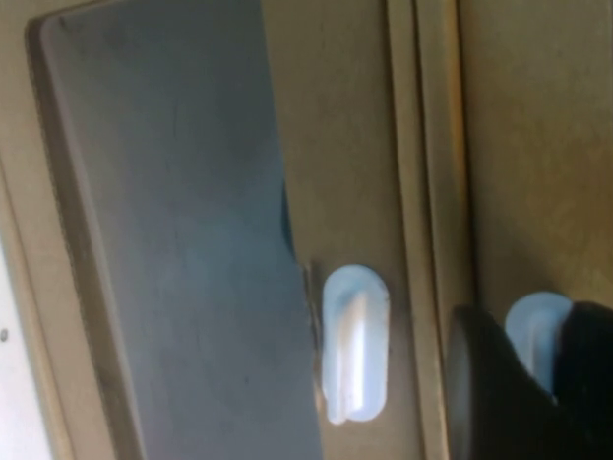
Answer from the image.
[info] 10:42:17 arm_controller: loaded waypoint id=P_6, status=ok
(1) is the point located at x=336, y=144 closer than 300 mm to the camera
True or false?
Solution: true
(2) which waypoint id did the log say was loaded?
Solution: P_6
(3) Point x=335, y=54 vs point x=61, y=420: is the first one nearer the camera? True or false?
Solution: true
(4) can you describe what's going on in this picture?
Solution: it's a blurry close-up of a tan, brownish structure with a big dark grey panel on the left. a pale, rounded oblong piece sits near the panel's edge, and another pale rounded thing is by the dark gripper at the bottom right. there's a strip of white along the left edge.
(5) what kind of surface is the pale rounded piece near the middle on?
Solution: it's on a flat brownish-tan surface, right beside a dark grey panel.
(6) For this image, determine the depth of point x=586, y=138.
Solution: 106 mm
(7) Guess how far point x=559, y=317 is from the lens.
Solution: 111 mm
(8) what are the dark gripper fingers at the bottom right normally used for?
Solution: they're used for grasping and holding things.
